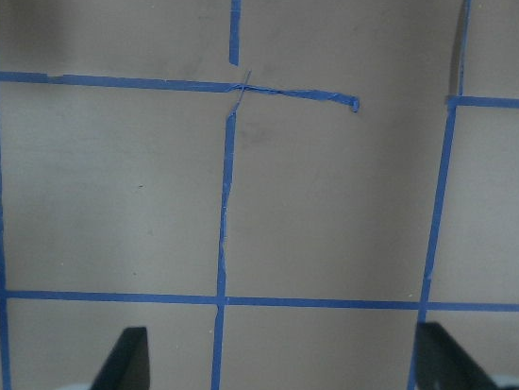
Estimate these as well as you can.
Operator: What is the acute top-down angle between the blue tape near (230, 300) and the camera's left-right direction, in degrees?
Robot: 3 deg
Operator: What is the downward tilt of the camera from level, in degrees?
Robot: 76 deg
